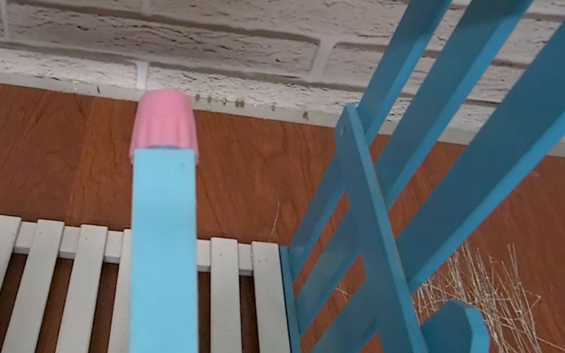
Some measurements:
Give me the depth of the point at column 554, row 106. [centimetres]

14.8 centimetres.

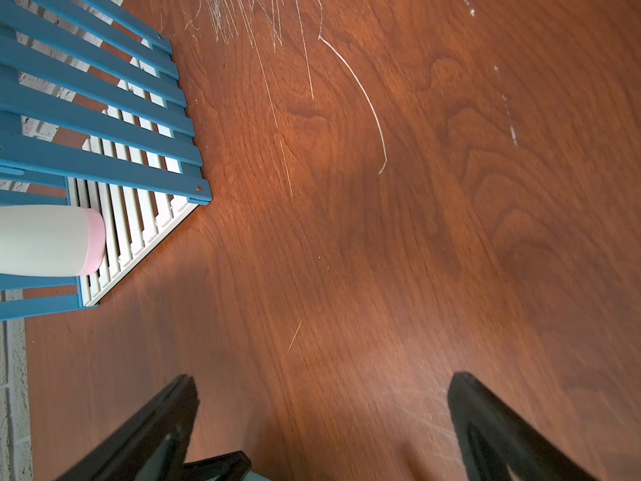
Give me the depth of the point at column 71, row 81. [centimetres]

21.0 centimetres.

